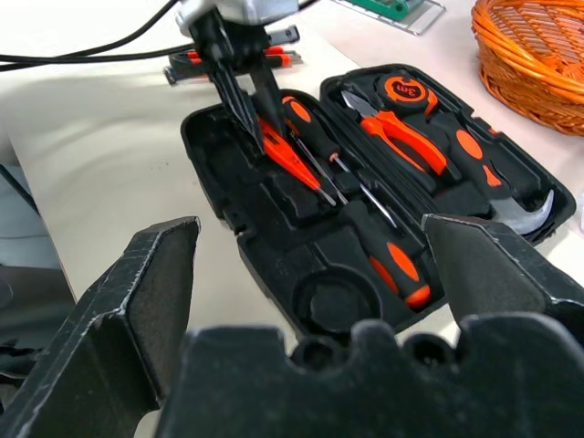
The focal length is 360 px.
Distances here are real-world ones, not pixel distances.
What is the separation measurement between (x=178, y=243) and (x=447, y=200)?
0.257 metres

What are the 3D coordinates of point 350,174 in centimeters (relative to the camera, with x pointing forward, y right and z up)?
(30.1, 5.3, 3.6)

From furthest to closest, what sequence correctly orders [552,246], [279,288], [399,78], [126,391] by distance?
[399,78] > [552,246] > [279,288] > [126,391]

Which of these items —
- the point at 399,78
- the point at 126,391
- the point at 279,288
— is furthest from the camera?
the point at 399,78

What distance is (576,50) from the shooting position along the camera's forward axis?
0.465m

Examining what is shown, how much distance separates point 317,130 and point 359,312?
0.165m

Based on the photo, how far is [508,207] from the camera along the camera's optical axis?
0.958 feet

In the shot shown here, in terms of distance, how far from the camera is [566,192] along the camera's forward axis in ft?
0.985

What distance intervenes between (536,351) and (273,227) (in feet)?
0.730

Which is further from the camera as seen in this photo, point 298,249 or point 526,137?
point 526,137

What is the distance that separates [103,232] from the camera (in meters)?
0.263

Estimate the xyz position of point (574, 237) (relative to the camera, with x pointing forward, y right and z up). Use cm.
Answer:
(31.1, 25.2, -1.7)

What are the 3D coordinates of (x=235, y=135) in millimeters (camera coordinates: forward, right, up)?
(316, -45, 73)

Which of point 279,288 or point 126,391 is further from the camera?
point 279,288

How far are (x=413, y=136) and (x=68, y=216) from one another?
0.952 ft

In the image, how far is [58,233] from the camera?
25.8 centimetres

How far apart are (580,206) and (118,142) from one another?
43.3 centimetres

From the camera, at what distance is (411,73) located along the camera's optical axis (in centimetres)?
39.2

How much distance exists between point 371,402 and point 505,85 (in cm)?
45.2

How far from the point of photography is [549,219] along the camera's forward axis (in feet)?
0.959

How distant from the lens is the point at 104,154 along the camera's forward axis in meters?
0.307

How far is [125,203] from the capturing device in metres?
0.279
